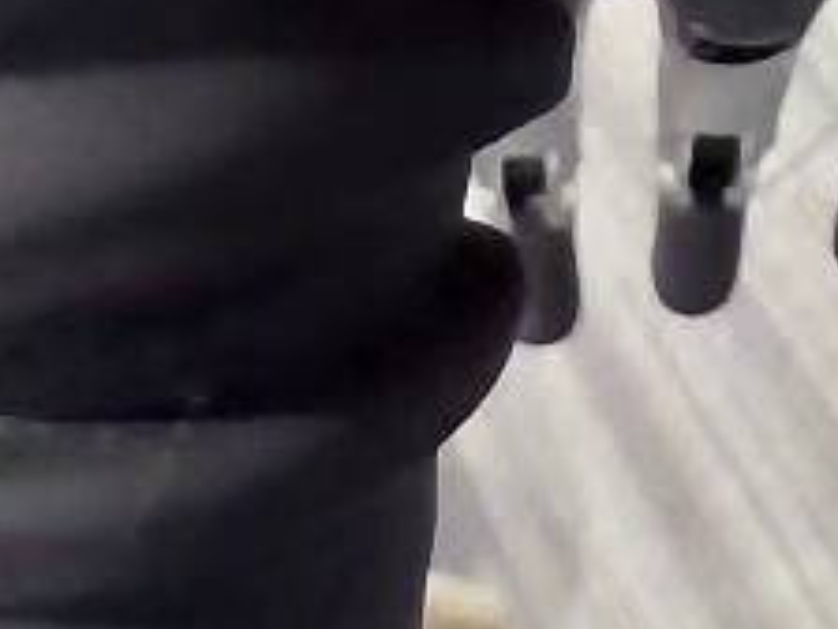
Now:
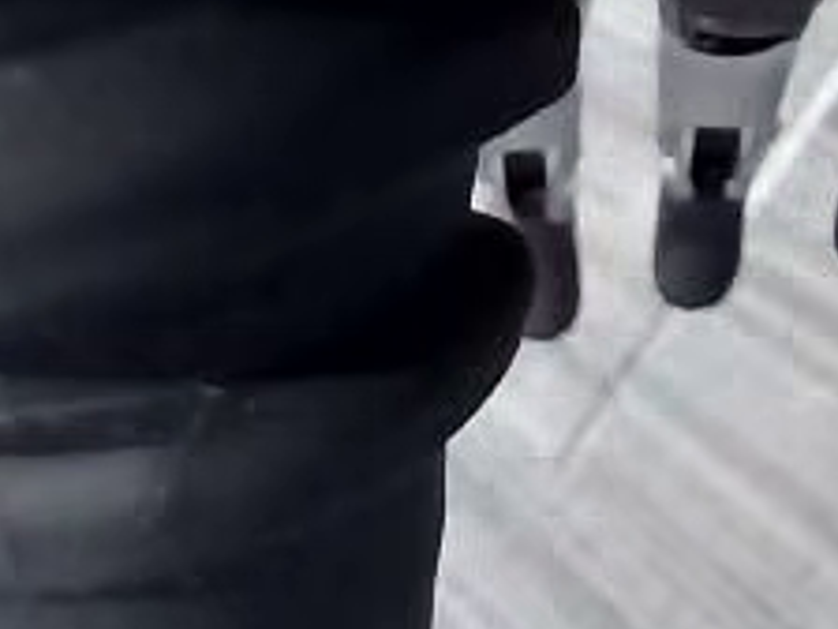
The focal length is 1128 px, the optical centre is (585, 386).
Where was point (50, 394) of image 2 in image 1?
on the gripper
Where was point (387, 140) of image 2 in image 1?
on the gripper
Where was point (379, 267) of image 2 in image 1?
on the gripper
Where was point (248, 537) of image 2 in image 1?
on the gripper
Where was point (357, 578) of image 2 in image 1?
on the gripper
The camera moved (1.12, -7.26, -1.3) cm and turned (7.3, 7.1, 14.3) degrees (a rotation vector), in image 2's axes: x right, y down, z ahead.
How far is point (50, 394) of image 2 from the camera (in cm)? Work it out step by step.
Match in image 1: it moves with the camera, so can't triangulate
Estimated depth ≈ 5.6 cm
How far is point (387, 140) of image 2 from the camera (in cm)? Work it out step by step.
Match in image 1: it moves with the camera, so can't triangulate
Estimated depth ≈ 5.6 cm
